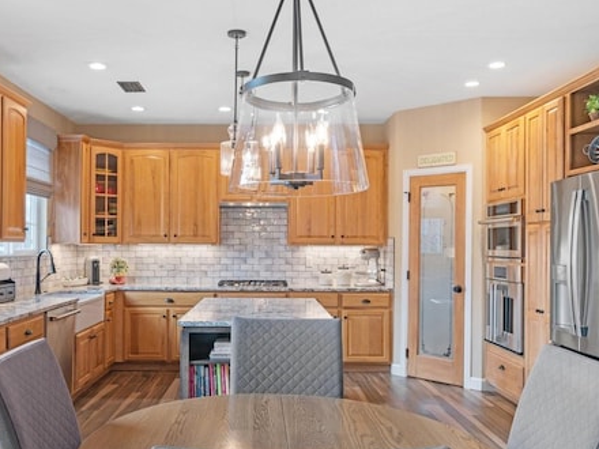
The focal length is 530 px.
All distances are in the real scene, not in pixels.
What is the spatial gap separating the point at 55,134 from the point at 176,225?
1.52m

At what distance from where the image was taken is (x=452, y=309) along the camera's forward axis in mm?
5105

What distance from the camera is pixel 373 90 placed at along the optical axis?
474 cm

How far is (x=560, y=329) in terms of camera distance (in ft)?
11.5

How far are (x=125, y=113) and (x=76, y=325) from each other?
2331 mm

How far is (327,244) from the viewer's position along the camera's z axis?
5799 millimetres

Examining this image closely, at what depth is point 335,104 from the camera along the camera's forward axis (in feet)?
5.79

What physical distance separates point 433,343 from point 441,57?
2677 mm

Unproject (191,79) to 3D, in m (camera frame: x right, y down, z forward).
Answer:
(-0.89, -1.18, 4.30)

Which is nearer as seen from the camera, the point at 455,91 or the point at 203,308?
the point at 203,308

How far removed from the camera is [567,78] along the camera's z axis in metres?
4.46

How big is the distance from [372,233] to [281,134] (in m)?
4.08

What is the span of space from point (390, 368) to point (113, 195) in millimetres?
3416

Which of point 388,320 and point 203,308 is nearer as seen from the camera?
point 203,308

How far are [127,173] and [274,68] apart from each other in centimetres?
238

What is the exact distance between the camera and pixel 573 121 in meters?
3.85

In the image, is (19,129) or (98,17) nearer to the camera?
(98,17)

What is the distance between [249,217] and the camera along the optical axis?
6.01m

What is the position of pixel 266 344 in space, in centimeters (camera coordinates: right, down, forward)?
(-15, 53, 229)

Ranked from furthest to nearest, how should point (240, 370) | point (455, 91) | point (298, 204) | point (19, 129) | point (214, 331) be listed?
1. point (298, 204)
2. point (455, 91)
3. point (19, 129)
4. point (214, 331)
5. point (240, 370)

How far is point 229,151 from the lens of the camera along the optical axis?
3526mm

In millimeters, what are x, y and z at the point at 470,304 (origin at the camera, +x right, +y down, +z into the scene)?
(1545, 730, 4973)

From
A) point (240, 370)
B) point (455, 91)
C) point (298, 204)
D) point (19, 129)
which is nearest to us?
point (240, 370)
